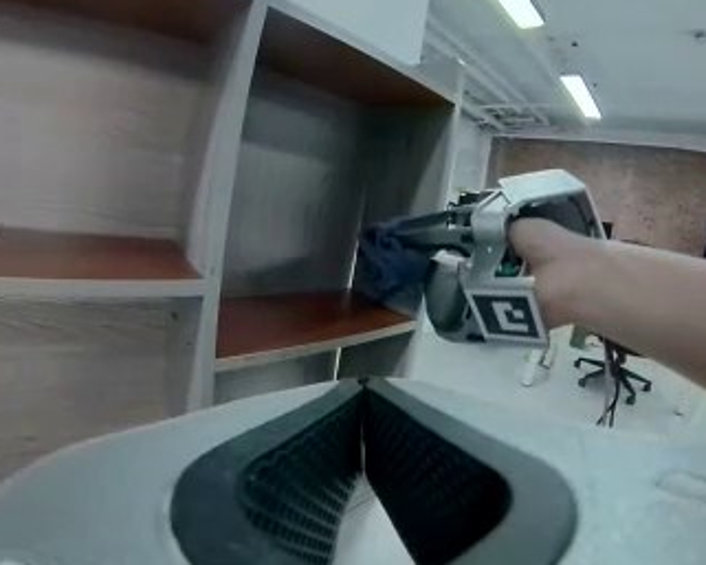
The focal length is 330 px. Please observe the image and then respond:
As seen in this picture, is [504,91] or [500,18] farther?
[504,91]

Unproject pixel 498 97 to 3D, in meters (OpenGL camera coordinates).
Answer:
(1.979, 2.450, -3.781)

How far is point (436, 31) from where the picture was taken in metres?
2.51

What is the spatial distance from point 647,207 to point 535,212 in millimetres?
5325

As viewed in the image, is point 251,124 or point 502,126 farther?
point 502,126

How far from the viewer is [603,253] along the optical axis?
19.5cm

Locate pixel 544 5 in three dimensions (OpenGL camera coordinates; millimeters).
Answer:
(1563, 2181, -1845)

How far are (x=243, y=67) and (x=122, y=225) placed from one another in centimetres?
19.6

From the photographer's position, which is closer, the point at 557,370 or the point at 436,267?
the point at 436,267

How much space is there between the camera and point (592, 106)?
2.83m

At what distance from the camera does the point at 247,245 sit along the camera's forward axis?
1.261ft

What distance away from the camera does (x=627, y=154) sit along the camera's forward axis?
12.143ft

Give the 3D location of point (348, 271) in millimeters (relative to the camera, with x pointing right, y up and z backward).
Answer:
(-7, 16, -495)

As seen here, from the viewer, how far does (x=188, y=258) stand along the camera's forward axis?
26.4cm

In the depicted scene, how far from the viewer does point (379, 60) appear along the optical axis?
25.7 centimetres

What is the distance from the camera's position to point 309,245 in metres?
0.44

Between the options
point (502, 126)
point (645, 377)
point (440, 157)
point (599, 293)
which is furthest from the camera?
point (502, 126)

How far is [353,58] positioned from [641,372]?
11.848 feet

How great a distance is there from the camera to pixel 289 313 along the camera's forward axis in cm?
36.8

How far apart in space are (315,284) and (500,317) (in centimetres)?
28.3

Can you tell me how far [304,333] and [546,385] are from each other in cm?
259.1

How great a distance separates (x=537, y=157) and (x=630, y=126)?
4.980ft

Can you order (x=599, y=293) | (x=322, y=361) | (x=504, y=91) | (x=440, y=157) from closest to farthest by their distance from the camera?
(x=599, y=293) → (x=440, y=157) → (x=322, y=361) → (x=504, y=91)
